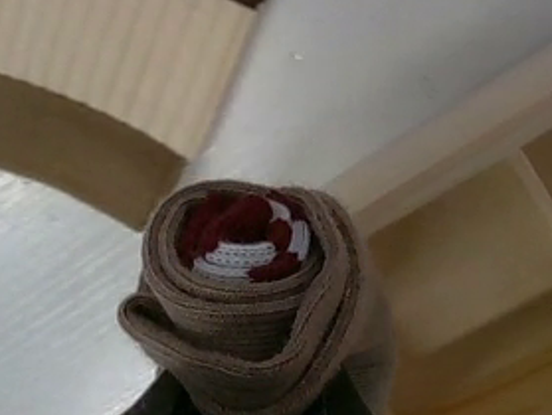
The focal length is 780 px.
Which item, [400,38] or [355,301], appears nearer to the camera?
[355,301]

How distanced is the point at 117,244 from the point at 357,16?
100 millimetres

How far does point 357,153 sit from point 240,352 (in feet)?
0.385

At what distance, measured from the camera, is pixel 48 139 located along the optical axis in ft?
0.749

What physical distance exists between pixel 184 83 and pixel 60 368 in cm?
10.8

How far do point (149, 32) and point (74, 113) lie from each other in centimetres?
3.3

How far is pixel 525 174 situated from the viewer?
0.214m

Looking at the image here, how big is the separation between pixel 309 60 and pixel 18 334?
13.4cm

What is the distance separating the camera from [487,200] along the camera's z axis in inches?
8.63

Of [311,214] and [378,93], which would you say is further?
[378,93]

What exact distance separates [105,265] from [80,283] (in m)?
0.012

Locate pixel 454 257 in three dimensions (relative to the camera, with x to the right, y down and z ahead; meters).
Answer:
(0.052, 0.015, 0.225)

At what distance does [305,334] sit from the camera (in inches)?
4.37

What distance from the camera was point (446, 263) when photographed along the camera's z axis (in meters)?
0.226

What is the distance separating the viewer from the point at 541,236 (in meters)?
0.219

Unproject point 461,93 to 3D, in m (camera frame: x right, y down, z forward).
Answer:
(0.051, -0.031, 0.214)

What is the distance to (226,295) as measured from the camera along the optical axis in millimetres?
115

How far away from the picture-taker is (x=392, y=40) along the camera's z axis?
21.3 cm

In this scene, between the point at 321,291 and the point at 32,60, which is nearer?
the point at 321,291

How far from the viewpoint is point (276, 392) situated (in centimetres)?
11.2

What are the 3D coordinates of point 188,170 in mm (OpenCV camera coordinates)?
(-26, -11, 232)
